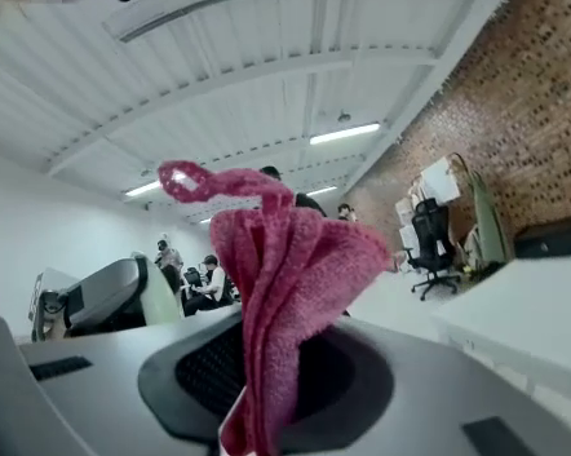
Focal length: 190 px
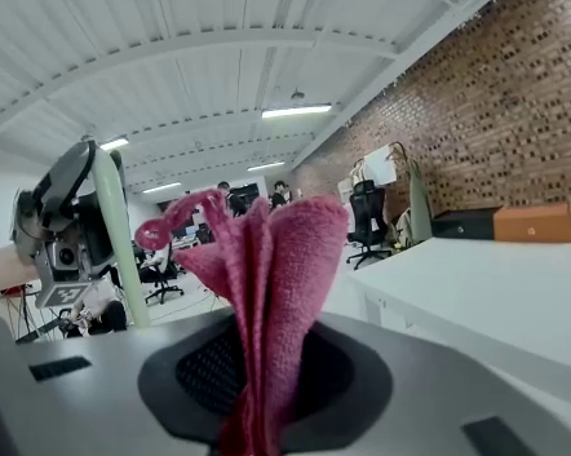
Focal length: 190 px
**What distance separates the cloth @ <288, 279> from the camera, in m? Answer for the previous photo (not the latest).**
approx. 0.08 m

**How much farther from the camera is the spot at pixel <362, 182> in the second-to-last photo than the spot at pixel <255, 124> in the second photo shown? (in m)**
1.63 m

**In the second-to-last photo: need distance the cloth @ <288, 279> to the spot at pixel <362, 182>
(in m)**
approx. 5.84 m

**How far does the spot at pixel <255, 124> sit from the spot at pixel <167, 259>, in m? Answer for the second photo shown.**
approx. 3.11 m

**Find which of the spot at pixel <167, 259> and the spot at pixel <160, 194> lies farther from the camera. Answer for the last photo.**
the spot at pixel <160, 194>

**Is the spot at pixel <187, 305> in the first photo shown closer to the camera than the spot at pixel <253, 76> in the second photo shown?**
no

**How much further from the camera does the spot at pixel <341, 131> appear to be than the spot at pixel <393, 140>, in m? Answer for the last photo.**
approx. 1.14 m

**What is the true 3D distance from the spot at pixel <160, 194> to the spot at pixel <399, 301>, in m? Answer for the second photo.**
approx. 6.47 m

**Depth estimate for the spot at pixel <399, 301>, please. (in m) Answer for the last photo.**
approx. 0.41 m

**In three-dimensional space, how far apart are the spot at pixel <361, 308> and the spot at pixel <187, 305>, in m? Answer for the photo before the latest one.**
approx. 2.58 m

